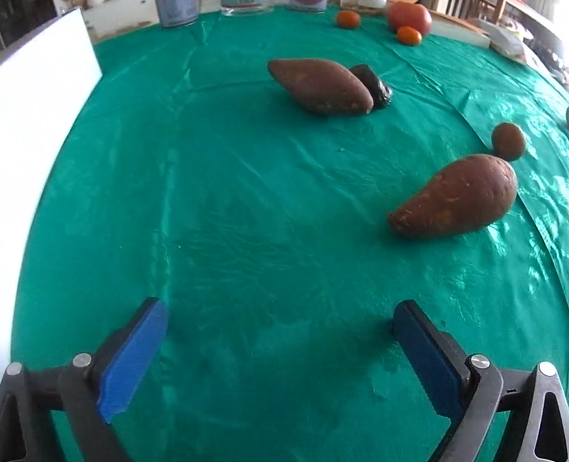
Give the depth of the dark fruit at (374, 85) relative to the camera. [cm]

16.9 cm.

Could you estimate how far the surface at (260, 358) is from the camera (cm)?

10.4 cm.

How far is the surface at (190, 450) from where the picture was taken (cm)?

8.1 cm.

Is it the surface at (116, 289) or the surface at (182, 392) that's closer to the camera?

The surface at (182, 392).

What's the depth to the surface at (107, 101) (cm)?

20.5 cm.

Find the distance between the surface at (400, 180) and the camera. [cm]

15.4 cm.

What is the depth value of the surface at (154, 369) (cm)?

9.8 cm.

